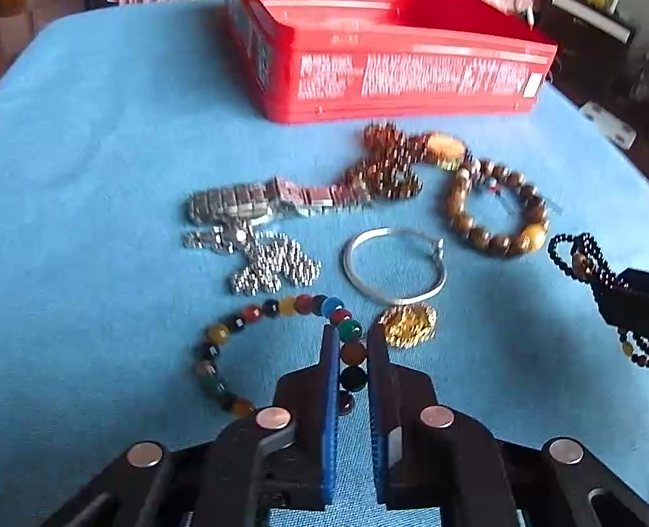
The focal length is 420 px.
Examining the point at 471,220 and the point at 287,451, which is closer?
the point at 287,451

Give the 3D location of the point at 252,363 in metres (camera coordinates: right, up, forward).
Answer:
(-0.028, -0.039, 0.157)

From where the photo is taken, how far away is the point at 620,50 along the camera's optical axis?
148.4 centimetres

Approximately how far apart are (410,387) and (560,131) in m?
0.331

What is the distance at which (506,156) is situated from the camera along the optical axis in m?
0.273

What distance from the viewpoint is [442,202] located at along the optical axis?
9.06 inches

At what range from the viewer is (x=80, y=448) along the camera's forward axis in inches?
4.83

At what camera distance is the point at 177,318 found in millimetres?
164

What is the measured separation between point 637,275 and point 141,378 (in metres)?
0.219

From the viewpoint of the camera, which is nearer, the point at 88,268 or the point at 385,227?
the point at 88,268

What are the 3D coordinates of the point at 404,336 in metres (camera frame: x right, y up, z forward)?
(0.033, -0.030, 0.169)

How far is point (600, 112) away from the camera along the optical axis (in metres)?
1.585

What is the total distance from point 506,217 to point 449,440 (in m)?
0.190

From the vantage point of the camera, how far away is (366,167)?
22.8 centimetres

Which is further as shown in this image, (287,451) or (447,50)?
(447,50)

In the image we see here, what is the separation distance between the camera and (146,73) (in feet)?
0.943

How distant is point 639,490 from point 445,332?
0.125 meters

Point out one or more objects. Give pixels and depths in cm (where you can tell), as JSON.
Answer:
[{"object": "plain silver bangle", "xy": [394, 265]}, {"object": "brown wooden bead bracelet", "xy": [496, 212]}, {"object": "open red tin box", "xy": [407, 81], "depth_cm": 26.1}, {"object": "small gold pendant", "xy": [407, 323], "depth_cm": 17.2}, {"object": "metal watch band", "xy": [250, 201]}, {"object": "blue tablecloth", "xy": [11, 242], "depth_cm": 17.2}]
